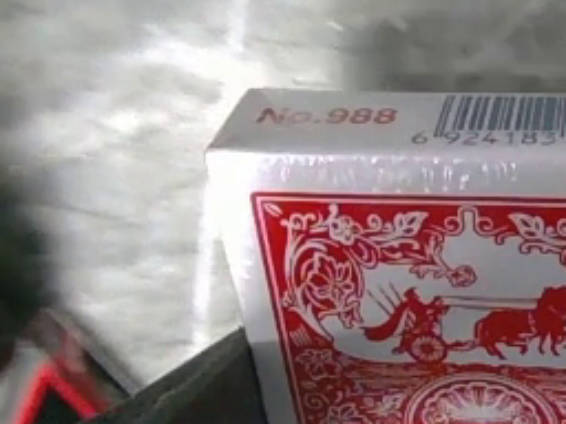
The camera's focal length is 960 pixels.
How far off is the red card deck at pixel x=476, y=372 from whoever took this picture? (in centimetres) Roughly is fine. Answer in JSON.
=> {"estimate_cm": 13}
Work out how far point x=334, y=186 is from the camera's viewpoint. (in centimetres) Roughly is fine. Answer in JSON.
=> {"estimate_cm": 12}
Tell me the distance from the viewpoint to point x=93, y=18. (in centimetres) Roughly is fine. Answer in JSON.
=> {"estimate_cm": 17}
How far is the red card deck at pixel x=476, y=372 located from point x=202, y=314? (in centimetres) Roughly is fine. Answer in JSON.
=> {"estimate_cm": 8}
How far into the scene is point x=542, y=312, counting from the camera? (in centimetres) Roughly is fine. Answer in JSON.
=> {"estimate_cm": 12}
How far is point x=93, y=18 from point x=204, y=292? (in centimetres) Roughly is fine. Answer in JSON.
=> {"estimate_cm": 5}
